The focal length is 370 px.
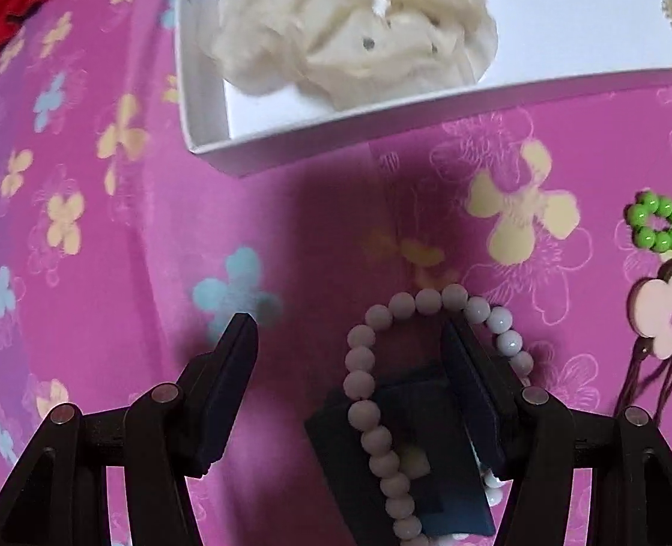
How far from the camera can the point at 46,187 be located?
166mm

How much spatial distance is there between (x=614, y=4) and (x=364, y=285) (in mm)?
200

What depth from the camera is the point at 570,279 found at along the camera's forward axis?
0.394 ft

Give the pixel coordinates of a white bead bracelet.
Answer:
(377,419)

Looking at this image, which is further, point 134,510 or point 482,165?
point 482,165

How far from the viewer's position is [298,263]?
13.8cm

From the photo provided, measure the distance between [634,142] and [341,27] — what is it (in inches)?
5.24

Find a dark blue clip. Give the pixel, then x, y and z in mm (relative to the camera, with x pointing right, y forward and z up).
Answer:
(413, 473), at (24, 103, -64)

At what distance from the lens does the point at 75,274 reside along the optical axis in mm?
158

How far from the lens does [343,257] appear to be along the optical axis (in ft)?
0.44

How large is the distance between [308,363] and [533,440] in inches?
3.46

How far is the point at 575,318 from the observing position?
11.9 cm

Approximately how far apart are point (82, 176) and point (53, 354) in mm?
100

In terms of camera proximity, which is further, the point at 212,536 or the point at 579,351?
the point at 212,536

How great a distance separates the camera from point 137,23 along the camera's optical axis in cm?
15.5

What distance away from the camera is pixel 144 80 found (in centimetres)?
14.9

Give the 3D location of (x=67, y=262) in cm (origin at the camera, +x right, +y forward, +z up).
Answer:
(-14.3, 15.9, 0.2)

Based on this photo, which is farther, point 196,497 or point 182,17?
point 196,497

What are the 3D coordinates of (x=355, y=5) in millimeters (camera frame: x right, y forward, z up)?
(6, 104, 93)
